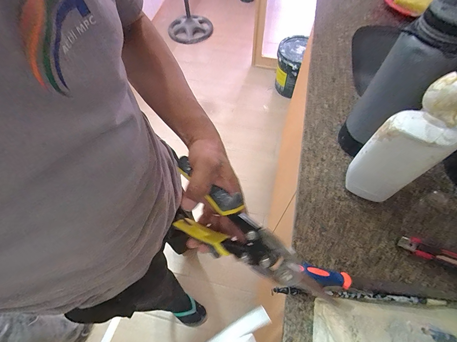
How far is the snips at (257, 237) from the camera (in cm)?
27.4
